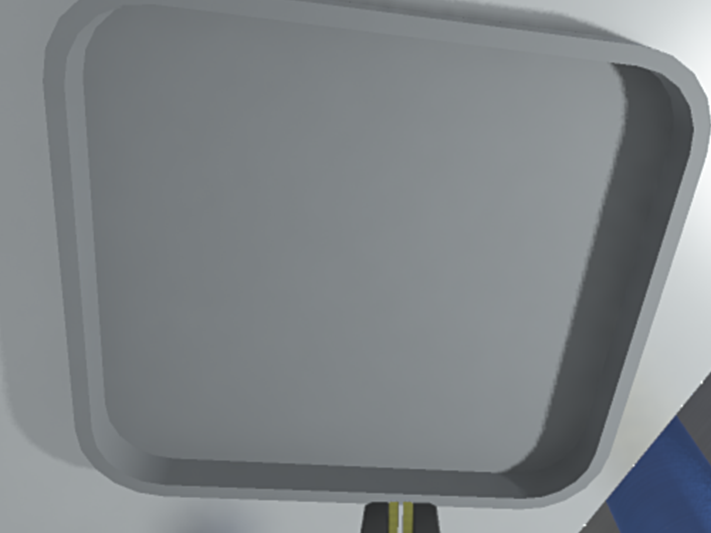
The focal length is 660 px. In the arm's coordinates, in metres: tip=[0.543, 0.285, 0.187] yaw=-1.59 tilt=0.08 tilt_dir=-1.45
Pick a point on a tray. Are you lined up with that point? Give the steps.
Tray: at (356, 243)
Where the gripper would land: (374, 208)
Offset right in the picture: about -0.008 m
Offset up in the picture: about -0.016 m
Picture right, in the arm's axes = (cos(yaw), sin(yaw)) = (cos(-1.59), sin(-1.59)) = (-0.019, -1.000)
Picture up, in the arm's axes = (-sin(yaw), cos(yaw)) = (1.000, -0.019)
Move = offset right * picture right + offset up * picture up = -0.008 * (-0.019, -1.000) + (-0.016) * (1.000, -0.019) = (-0.016, 0.008) m
New position = tip + move = (0.543, 0.285) + (-0.016, 0.008) = (0.527, 0.293) m
Length of the move = sqrt((-0.016)^2 + 0.008^2) = 0.018 m
Lined up (within 0.02 m)? 0.018 < 0.02, so yes
